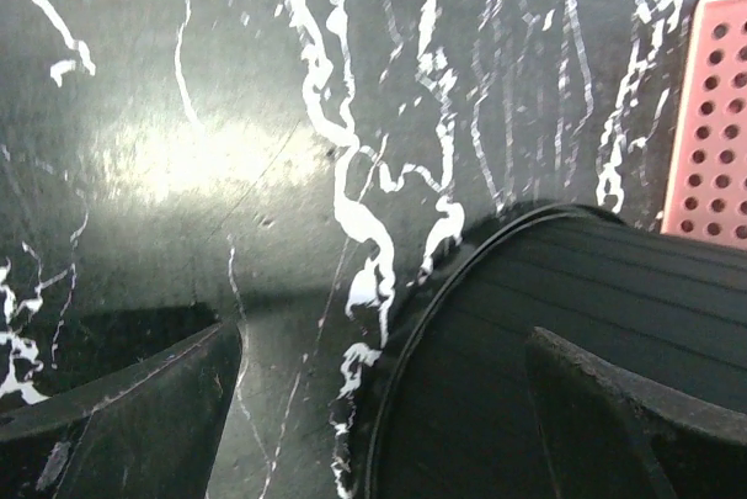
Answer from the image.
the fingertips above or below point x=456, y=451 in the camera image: above
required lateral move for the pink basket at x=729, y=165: right
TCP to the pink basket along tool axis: 15.6 cm
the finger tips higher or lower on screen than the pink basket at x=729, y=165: lower
